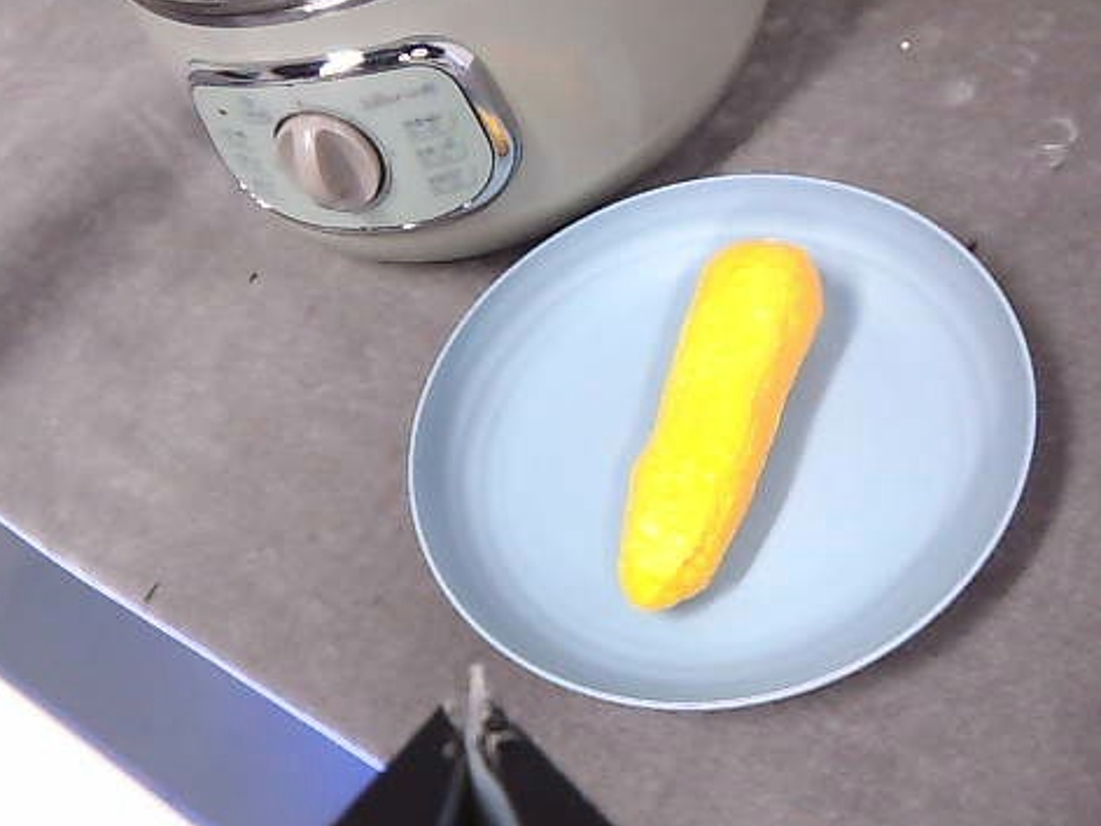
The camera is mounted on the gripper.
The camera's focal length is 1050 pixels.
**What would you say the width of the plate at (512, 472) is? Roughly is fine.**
197 mm

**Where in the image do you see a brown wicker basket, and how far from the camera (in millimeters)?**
no brown wicker basket visible

